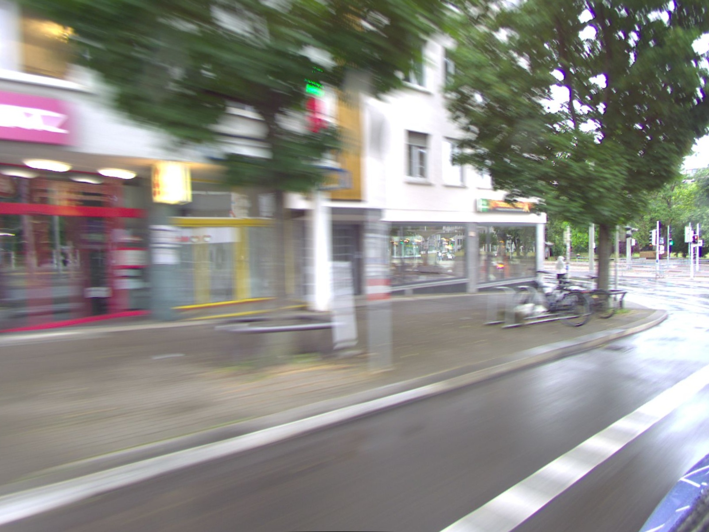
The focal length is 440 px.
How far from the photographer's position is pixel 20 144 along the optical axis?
6873 mm

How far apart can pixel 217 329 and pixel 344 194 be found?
6.73 meters

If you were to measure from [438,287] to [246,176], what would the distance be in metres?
12.2

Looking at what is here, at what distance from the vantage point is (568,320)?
9.82 m

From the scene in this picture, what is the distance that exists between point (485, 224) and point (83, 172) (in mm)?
14753

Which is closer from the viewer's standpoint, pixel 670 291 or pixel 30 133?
pixel 30 133

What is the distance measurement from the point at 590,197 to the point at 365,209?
578 cm

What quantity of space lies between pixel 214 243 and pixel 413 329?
5752 mm

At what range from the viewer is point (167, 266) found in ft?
29.6

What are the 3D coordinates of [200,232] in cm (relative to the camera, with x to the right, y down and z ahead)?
(-386, -81, 1094)

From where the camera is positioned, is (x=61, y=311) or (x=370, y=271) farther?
(x=370, y=271)

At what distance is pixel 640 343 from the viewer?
8.32 meters

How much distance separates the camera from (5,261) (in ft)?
34.6

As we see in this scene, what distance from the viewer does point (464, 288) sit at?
17117mm

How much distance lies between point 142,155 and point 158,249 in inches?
73.8

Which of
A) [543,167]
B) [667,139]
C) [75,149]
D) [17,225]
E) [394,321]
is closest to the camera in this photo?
[75,149]

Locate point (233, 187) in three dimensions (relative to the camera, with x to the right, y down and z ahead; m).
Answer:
(-1.54, -0.96, 5.56)

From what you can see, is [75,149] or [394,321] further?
[394,321]

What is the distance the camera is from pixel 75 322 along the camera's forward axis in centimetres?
891

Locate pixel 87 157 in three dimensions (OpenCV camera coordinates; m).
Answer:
(-4.97, -1.95, 8.03)

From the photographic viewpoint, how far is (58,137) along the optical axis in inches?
277

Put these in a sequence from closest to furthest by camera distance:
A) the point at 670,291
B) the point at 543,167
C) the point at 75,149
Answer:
the point at 75,149 < the point at 543,167 < the point at 670,291

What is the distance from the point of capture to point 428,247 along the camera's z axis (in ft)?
83.1
